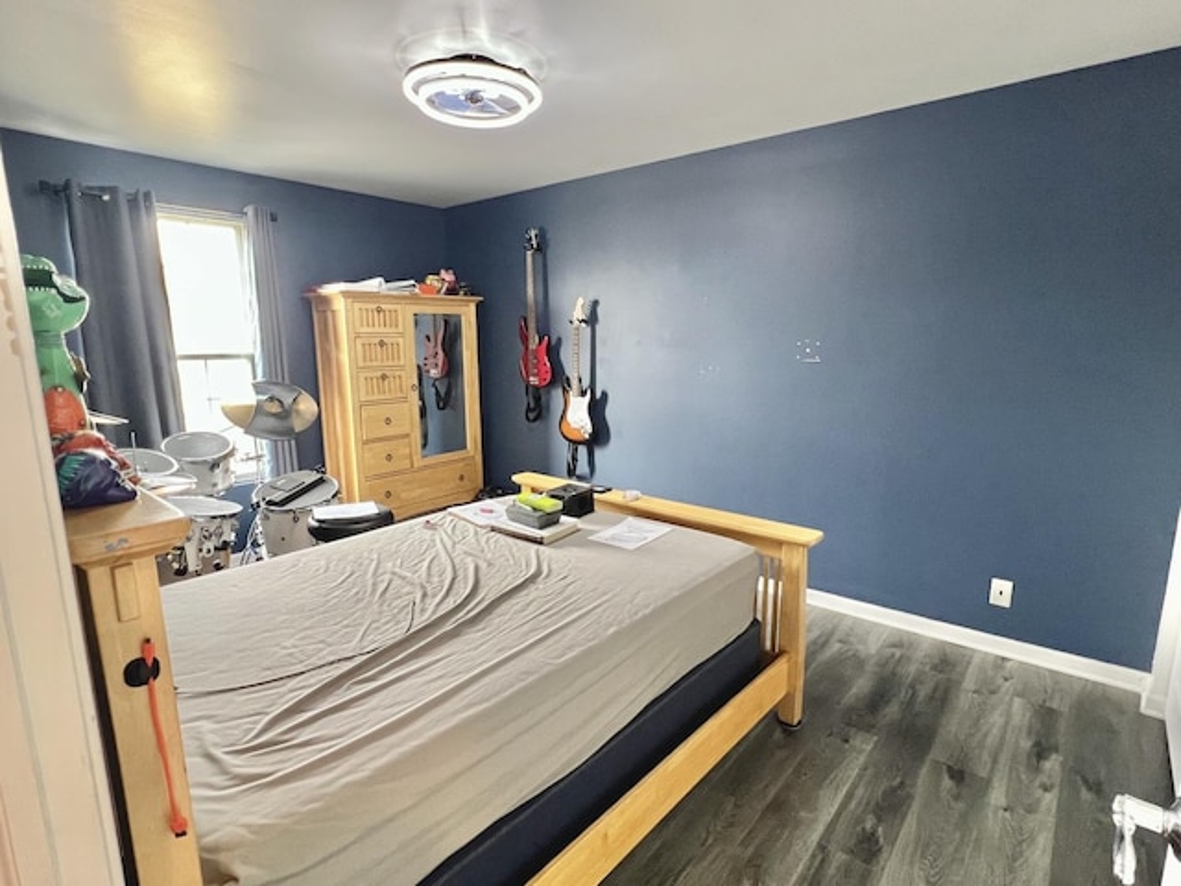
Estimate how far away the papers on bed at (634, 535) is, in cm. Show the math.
Edge pixels: (588, 538), (671, 527)
True span ≈ 31.8 cm
Apparent span = √((671 − 588)² + (538 − 527)²) = 84 px
Focal length ≈ 610 px
Depth = focal length × true span / apparent span = 610 × 31.8 / 84 = 230.9 cm
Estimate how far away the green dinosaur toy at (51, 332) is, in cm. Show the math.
Edge pixels: (52, 262), (74, 393)
True span ≈ 15.6 cm
Apparent span = √((74 − 52)² + (393 − 262)²) = 133 px
Depth = focal length × true span / apparent span = 610 × 15.6 / 133 = 71.5 cm
